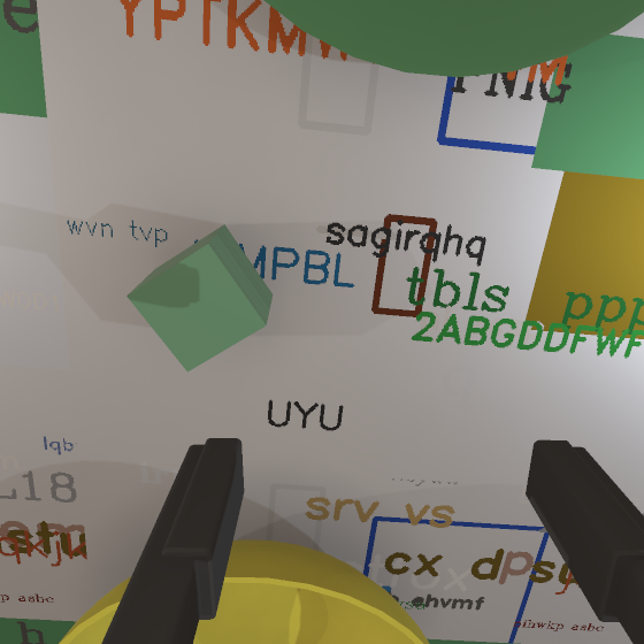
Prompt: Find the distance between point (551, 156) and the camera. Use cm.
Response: around 20.6cm

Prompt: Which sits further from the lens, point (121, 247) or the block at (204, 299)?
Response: point (121, 247)

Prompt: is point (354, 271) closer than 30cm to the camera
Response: yes

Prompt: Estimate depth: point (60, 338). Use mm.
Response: around 231mm

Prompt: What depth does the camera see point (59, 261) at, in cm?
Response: around 21.8cm

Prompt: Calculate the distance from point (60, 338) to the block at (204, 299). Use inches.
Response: around 3.5in

